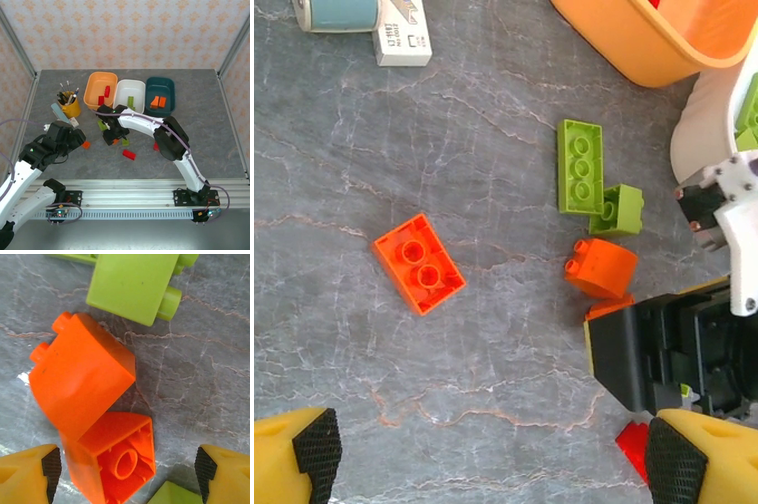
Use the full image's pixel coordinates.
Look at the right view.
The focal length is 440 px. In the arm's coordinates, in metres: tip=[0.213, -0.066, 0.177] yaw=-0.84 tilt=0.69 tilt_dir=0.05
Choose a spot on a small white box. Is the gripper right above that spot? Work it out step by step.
Small white box: at (401, 31)
Spot straight below the gripper: (357, 349)
Gap right in the image: about 0.021 m
Gap up in the image: about 0.182 m
Image right, in the arm's axes = (cos(yaw), sin(yaw)) = (cos(-0.84), sin(-0.84)) = (0.667, -0.745)
Image up, in the arm's axes = (-sin(yaw), cos(yaw)) = (0.745, 0.667)
Move = gap right * image right + gap up * image up = 0.021 * (0.667, -0.745) + 0.182 * (0.745, 0.667) = (0.150, 0.106) m
Target = tip + move = (0.213, -0.066) + (0.150, 0.106) = (0.363, 0.040) m
Distance to move = sqrt(0.150^2 + 0.106^2) = 0.184 m
Lined up (within 0.02 m)? 0.184 >= 0.02, so no
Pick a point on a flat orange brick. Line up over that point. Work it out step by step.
Flat orange brick: at (419, 263)
Spot straight below the gripper: (357, 349)
Gap right in the image: about 0.029 m
Gap up in the image: about 0.048 m
Image right, in the arm's axes = (cos(yaw), sin(yaw)) = (cos(-0.84), sin(-0.84)) = (0.667, -0.745)
Image up, in the arm's axes = (-sin(yaw), cos(yaw)) = (0.745, 0.667)
Move = gap right * image right + gap up * image up = 0.029 * (0.667, -0.745) + 0.048 * (0.745, 0.667) = (0.055, 0.010) m
Target = tip + move = (0.213, -0.066) + (0.055, 0.010) = (0.268, -0.056) m
Distance to move = sqrt(0.055^2 + 0.010^2) = 0.056 m
Lined up to begin with (within 0.02 m)? 0.056 >= 0.02, so no
